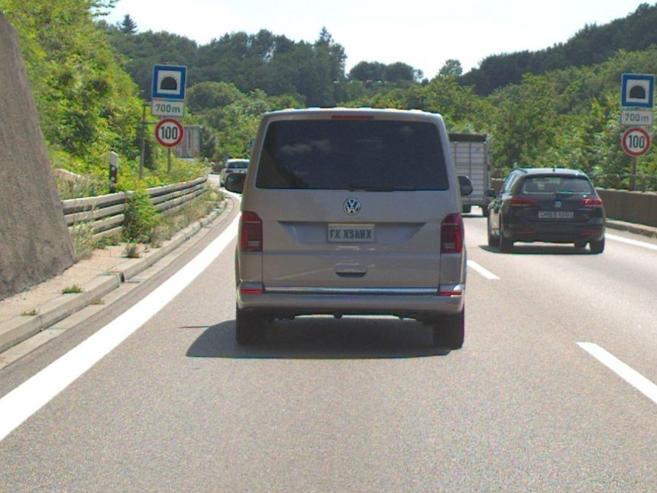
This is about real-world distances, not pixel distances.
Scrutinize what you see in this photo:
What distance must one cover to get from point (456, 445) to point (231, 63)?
166 ft

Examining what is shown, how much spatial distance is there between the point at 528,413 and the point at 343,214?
440 cm

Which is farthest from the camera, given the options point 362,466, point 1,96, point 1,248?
point 1,96

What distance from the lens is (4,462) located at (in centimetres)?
1266

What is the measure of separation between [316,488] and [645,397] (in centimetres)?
518

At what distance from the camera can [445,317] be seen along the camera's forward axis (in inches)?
770

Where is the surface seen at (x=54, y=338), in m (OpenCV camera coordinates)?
(-2.25, 0.74, 21.07)

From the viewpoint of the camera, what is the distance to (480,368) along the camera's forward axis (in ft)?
63.6

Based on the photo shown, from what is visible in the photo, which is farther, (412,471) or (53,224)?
(53,224)

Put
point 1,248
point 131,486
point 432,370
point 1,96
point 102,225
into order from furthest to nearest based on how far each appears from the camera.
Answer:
point 102,225, point 1,96, point 1,248, point 432,370, point 131,486

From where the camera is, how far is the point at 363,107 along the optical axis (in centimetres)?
1976

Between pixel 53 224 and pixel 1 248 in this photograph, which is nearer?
pixel 1 248

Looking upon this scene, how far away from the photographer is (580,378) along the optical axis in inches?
712

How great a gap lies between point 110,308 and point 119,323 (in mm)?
2328

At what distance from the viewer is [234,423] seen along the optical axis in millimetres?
14657

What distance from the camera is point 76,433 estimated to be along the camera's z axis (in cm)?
1398

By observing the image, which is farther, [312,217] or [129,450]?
[312,217]

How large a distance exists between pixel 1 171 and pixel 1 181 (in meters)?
0.17

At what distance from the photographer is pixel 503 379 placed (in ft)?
58.3

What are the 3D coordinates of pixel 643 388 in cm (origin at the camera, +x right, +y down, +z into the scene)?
(214, 95, 1735)

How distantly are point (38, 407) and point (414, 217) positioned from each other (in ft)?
16.2

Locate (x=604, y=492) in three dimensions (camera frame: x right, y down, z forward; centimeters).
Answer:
(129, 114, 1196)

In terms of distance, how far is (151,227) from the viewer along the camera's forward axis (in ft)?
137
